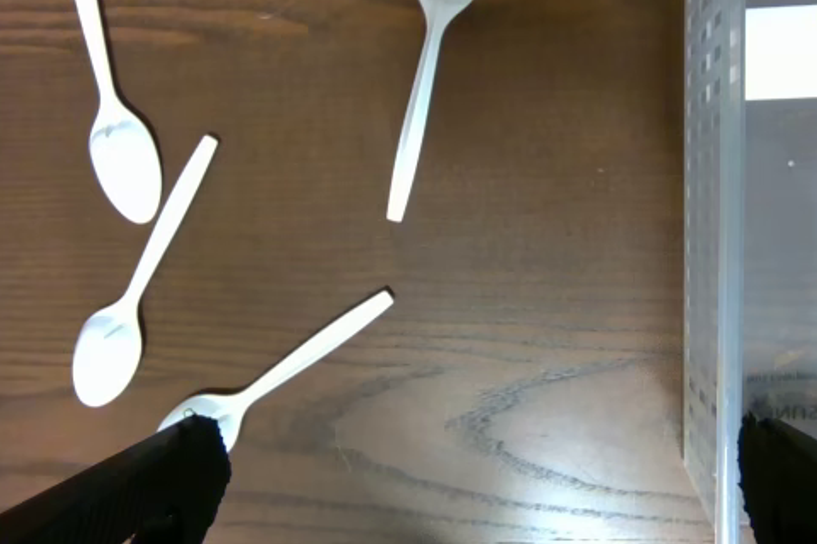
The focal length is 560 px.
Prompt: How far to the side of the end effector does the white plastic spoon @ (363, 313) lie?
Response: left by 60 mm

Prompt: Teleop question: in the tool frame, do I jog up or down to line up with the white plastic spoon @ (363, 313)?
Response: down

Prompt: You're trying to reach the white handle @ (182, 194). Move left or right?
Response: left

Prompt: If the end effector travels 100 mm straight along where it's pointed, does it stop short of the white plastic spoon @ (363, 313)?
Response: yes

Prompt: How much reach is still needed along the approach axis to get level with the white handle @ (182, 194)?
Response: 212 mm

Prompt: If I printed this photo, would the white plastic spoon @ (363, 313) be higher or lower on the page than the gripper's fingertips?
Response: higher

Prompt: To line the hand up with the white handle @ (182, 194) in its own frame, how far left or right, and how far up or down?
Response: left by 159 mm, then down by 31 mm

